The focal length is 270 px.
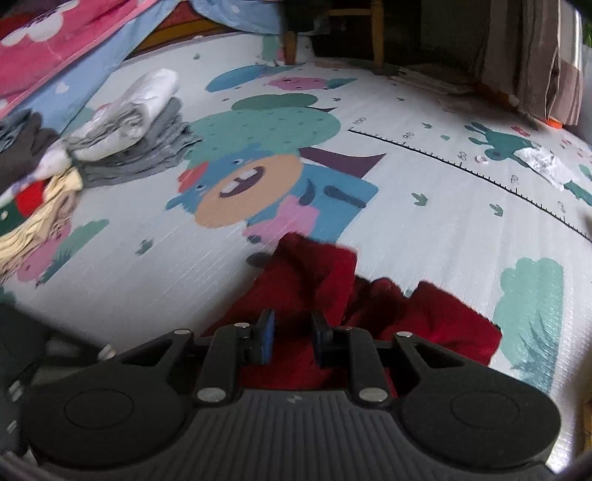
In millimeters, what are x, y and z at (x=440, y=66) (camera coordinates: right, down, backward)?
(517, -630, -685)

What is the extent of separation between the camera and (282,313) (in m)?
0.146

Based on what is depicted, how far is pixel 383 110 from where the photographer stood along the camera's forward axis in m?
0.493

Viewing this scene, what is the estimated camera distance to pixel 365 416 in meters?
0.050

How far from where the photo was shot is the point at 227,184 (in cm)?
35.5

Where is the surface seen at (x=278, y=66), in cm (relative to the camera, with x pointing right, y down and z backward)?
(-4.2, -69.8, -88.5)

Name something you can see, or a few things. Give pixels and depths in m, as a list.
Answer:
- play mat (425, 236): 0.263 m

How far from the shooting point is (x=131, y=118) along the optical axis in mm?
297

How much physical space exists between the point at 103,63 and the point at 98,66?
0.014 metres

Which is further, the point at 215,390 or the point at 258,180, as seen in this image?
the point at 258,180

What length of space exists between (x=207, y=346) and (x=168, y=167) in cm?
40.7

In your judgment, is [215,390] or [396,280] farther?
[396,280]

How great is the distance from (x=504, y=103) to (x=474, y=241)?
642 mm

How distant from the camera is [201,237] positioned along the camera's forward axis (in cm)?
29.3

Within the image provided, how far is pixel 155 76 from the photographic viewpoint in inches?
13.20

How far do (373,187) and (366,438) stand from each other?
31.3 centimetres

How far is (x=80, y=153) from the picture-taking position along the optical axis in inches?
13.42
